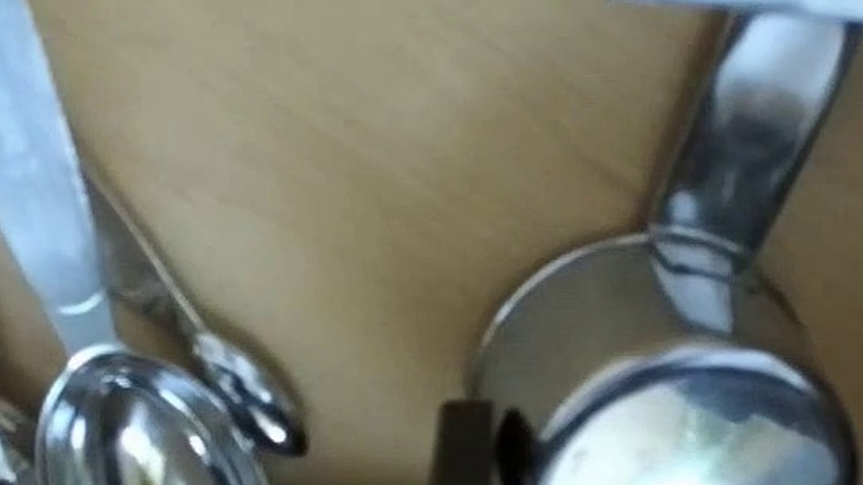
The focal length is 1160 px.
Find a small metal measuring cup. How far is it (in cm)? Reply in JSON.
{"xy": [679, 477], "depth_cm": 15.3}
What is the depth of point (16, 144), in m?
0.145
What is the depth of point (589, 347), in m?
0.154
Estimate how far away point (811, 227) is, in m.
0.176
